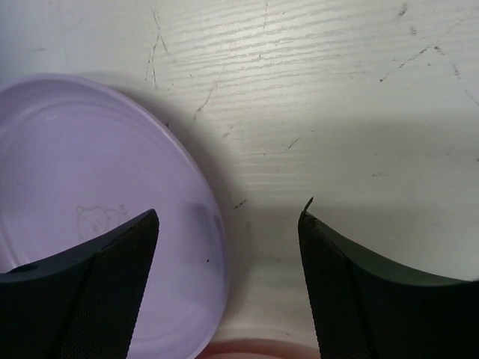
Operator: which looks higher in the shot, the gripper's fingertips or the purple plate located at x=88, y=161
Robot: the purple plate located at x=88, y=161
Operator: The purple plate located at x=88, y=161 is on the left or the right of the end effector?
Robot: left
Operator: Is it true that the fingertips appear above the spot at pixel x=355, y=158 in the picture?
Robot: no
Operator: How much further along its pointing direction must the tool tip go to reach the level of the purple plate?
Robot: about 5.0 cm
